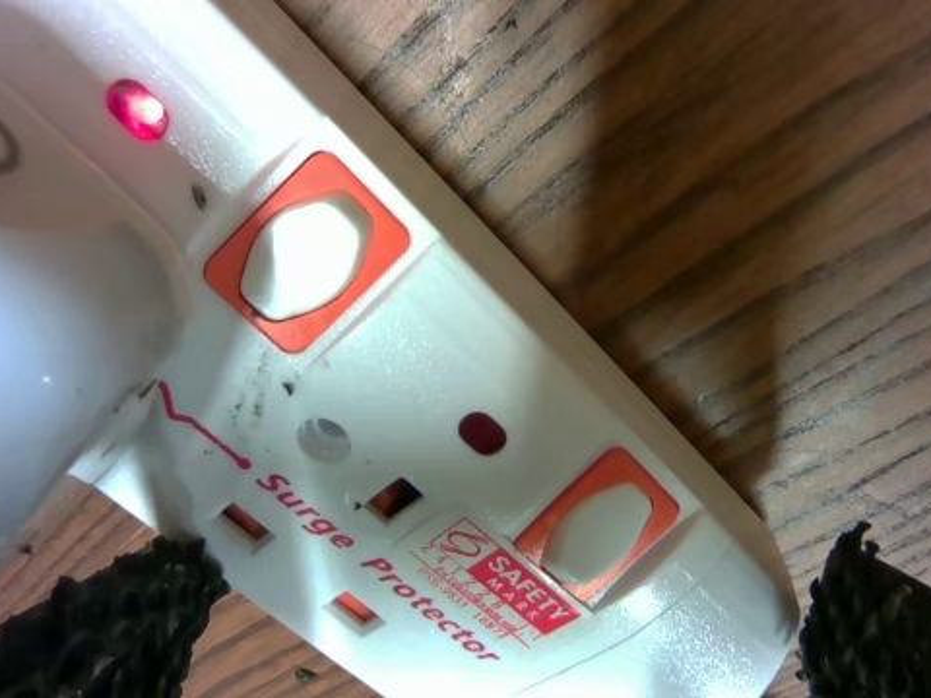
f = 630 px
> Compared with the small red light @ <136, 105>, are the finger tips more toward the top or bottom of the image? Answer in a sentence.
The finger tips are nearer the bottom of the image than the small red light @ <136, 105>.
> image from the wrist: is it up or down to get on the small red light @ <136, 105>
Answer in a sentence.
To face the small red light @ <136, 105> head-on, the arm should shift in its camera frame up.
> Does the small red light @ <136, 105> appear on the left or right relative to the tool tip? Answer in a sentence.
For alignment with the small red light @ <136, 105>, the direction of travel is left.
